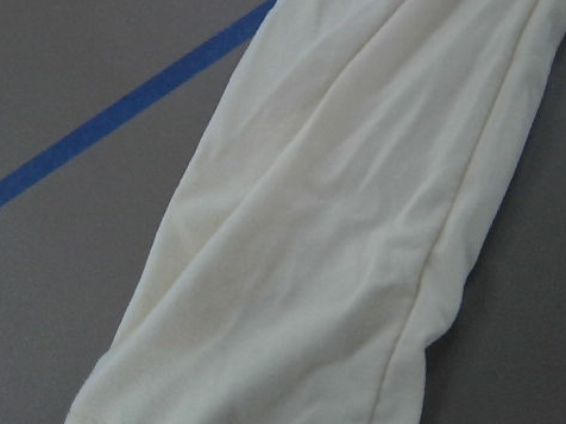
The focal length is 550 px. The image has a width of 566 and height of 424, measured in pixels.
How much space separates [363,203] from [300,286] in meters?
0.03

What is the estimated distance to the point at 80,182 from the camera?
0.20 metres

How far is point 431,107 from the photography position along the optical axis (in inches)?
7.23

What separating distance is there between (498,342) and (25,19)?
220 millimetres

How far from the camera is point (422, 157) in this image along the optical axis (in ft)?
0.59

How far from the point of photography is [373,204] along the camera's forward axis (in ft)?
0.58

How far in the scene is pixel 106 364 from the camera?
17.5 centimetres

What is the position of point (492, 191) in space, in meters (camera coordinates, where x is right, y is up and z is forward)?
(0.065, 0.006, 0.173)

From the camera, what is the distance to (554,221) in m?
0.17

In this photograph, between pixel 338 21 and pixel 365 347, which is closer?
pixel 365 347

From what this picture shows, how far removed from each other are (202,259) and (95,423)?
0.194 ft

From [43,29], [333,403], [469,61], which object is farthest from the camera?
[43,29]

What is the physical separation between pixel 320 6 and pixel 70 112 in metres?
0.10

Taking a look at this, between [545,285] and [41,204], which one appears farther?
[41,204]

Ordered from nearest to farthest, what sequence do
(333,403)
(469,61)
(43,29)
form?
1. (333,403)
2. (469,61)
3. (43,29)

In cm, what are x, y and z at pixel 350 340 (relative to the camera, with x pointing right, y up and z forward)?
(2.0, -3.9, 16.6)

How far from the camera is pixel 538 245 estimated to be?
17.3 centimetres

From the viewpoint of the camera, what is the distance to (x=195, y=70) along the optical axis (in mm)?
210

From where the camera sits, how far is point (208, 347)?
0.17 meters

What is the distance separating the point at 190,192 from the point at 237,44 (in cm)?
6.3

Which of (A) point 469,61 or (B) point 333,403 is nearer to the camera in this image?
(B) point 333,403

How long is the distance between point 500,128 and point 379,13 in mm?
60

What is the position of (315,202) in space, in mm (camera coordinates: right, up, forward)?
(11, 3, 180)
